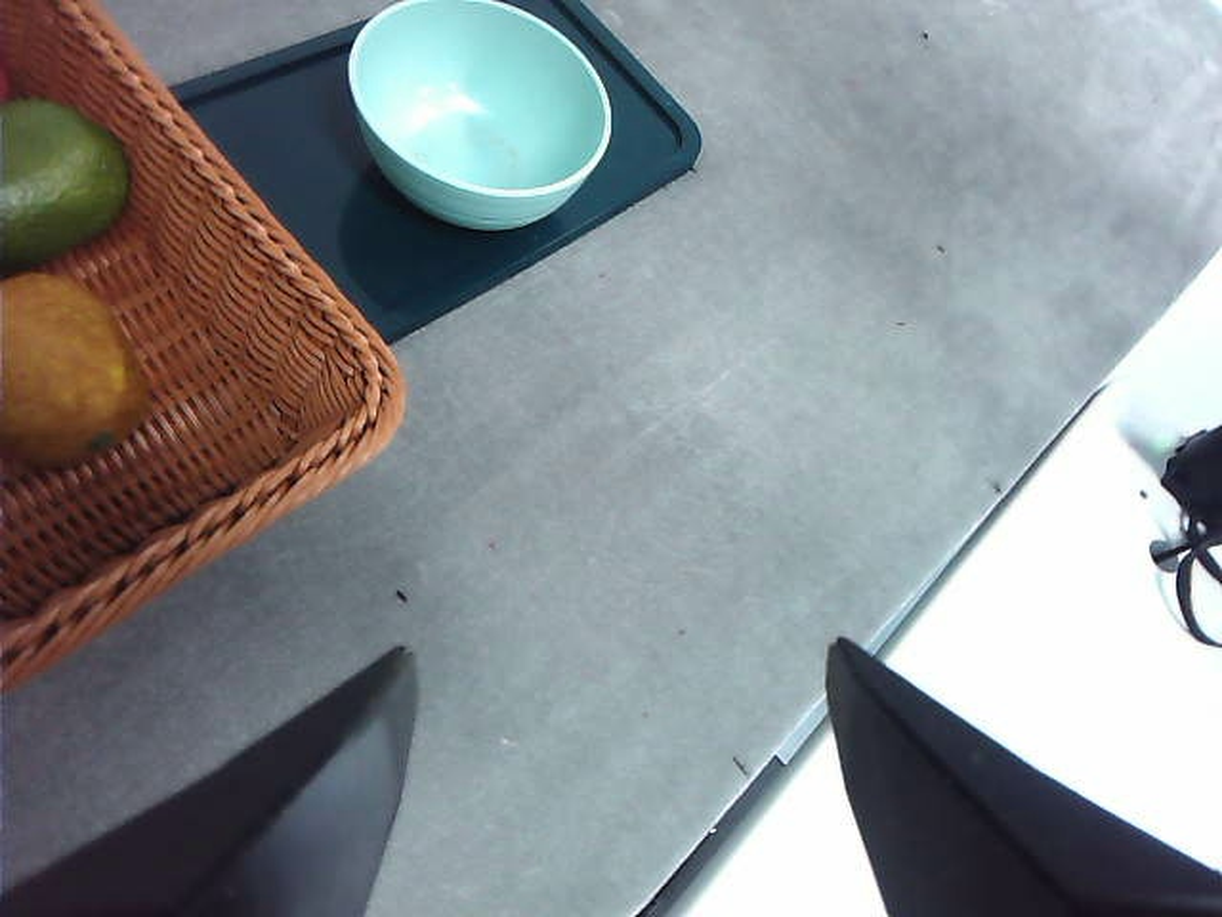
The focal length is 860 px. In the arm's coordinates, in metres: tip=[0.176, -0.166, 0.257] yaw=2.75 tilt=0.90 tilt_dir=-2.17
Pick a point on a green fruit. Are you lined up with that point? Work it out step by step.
Green fruit: at (58, 176)
Where the gripper would land if lowered straight down: (469, 843)
Error right in the image ≈ -0.178 m
Error up in the image ≈ 0.216 m
Image right, in the arm's axes = (cos(yaw), sin(yaw)) = (cos(2.75), sin(2.75)) = (-0.924, 0.382)
Image up, in the arm's axes = (-sin(yaw), cos(yaw)) = (-0.382, -0.924)
Move = error right × image right + error up × image up = -0.178 × (-0.924, 0.382) + 0.216 × (-0.382, -0.924) = (0.082, -0.268) m
Target = tip + move = (0.176, -0.166) + (0.082, -0.268) = (0.258, -0.434) m
Distance to move = √(0.082² + (-0.268)²) = 0.280 m
Lined up (within 0.02 m)? 0.280 ≥ 0.02, so no
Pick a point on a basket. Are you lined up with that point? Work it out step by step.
Basket: at (231, 365)
Where the gripper would land if lowered straight down: (469, 843)
Error right in the image ≈ -0.116 m
Error up in the image ≈ 0.178 m
Image right, in the arm's axes = (cos(yaw), sin(yaw)) = (cos(2.75), sin(2.75)) = (-0.924, 0.382)
Image up, in the arm's axes = (-sin(yaw), cos(yaw)) = (-0.382, -0.924)
Move = error right × image right + error up × image up = -0.116 × (-0.924, 0.382) + 0.178 × (-0.382, -0.924) = (0.039, -0.209) m
Target = tip + move = (0.176, -0.166) + (0.039, -0.209) = (0.215, -0.375) m
Distance to move = √(0.039² + (-0.209)²) = 0.213 m
Lined up (within 0.02 m)? 0.213 ≥ 0.02, so no
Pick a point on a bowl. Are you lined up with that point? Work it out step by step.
Bowl: at (480, 113)
Where the gripper would land if lowered straight down: (469, 843)
Error right in the image ≈ -0.027 m
Error up in the image ≈ 0.349 m
Image right, in the arm's axes = (cos(yaw), sin(yaw)) = (cos(2.75), sin(2.75)) = (-0.924, 0.382)
Image up, in the arm's axes = (-sin(yaw), cos(yaw)) = (-0.382, -0.924)
Move = error right × image right + error up × image up = -0.027 × (-0.924, 0.382) + 0.349 × (-0.382, -0.924) = (-0.108, -0.333) m
Target = tip + move = (0.176, -0.166) + (-0.108, -0.333) = (0.068, -0.499) m
Distance to move = √((-0.108)² + (-0.333)²) = 0.350 m
Lined up (within 0.02 m)? 0.350 ≥ 0.02, so no
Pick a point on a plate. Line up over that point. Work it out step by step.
Plate: at (289, 144)
Where the gripper would land if lowered straight down: (469, 843)
Error right in the image ≈ -0.117 m
Error up in the image ≈ 0.309 m
Image right, in the arm's axes = (cos(yaw), sin(yaw)) = (cos(2.75), sin(2.75)) = (-0.924, 0.382)
Image up, in the arm's axes = (-sin(yaw), cos(yaw)) = (-0.382, -0.924)
Move = error right × image right + error up × image up = -0.117 × (-0.924, 0.382) + 0.309 × (-0.382, -0.924) = (-0.010, -0.330) m
Target = tip + move = (0.176, -0.166) + (-0.010, -0.330) = (0.166, -0.496) m
Distance to move = √((-0.010)² + (-0.330)²) = 0.330 m
Already lined up (within 0.02 m)? 0.330 ≥ 0.02, so no
